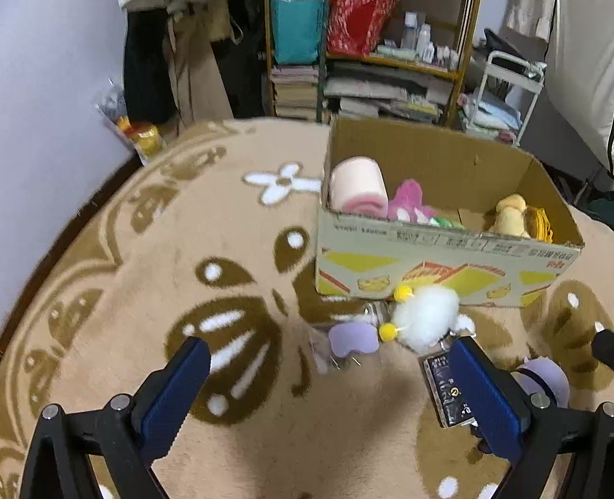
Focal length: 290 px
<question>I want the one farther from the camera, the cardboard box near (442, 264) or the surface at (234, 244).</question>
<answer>surface at (234, 244)</answer>
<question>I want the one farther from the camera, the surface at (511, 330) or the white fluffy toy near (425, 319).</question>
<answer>surface at (511, 330)</answer>
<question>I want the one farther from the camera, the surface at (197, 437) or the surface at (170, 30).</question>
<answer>surface at (170, 30)</answer>
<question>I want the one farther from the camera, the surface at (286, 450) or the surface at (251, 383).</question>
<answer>surface at (251, 383)</answer>
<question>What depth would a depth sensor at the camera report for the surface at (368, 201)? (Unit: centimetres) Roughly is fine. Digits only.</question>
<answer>24</answer>
